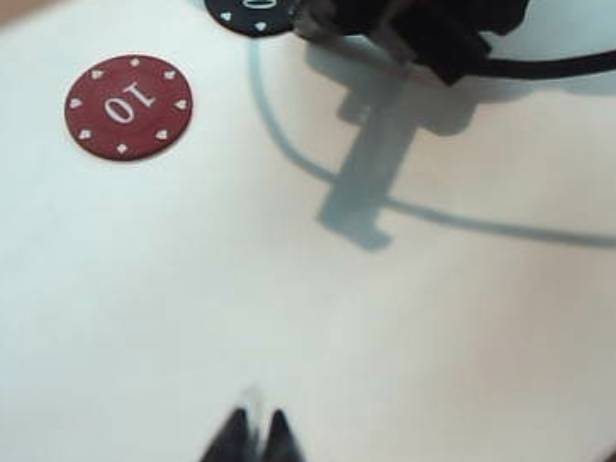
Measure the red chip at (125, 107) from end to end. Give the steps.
Actual size ≈ 3.8 cm
Edge pixels: (65, 115), (191, 100)
Size in the image = sqrt((191 - 65)^2 + (115 - 100)^2) = 127 px
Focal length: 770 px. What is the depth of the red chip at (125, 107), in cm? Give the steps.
Distance = focal length * actual size / size in the image = 770 * 3.8 / 127 = 23.0 cm
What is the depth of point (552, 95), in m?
0.248
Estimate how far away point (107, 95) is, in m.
0.239
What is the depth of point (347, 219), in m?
0.220
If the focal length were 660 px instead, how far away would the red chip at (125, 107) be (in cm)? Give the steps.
Distance = focal length * actual size / size in the image = 660 * 3.8 / 127 = 19.7 cm
